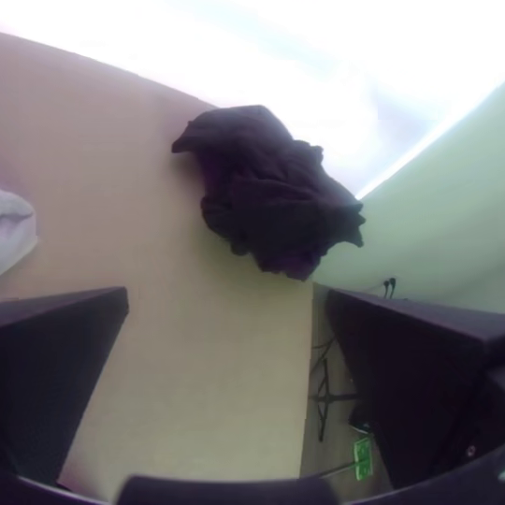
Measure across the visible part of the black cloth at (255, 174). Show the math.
Actual size ≈ 27.1 cm
Edges: (210, 111), (318, 262)
Apparent size = sqrt((318 - 210)^2 + (262 - 111)^2) = 186 px
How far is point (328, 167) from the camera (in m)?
0.833
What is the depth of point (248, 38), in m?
0.570
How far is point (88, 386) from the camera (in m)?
0.075
